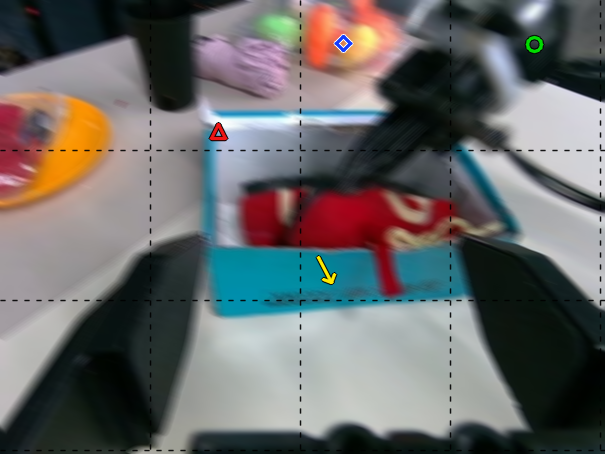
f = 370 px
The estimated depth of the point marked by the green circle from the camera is 204 millimeters.
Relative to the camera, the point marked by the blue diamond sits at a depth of 497 millimeters.
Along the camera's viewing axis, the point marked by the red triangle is 278 millimeters out.
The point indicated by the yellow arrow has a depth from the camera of 245 millimeters.
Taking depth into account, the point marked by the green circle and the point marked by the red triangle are 206 millimeters apart.
